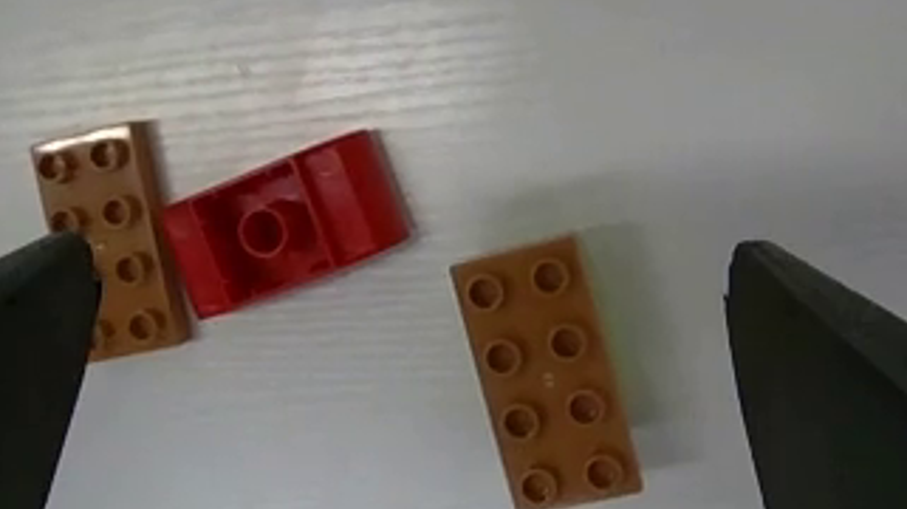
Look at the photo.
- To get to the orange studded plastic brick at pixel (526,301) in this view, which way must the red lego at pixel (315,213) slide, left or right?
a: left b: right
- b
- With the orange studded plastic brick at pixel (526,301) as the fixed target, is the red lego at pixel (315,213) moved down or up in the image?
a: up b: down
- b
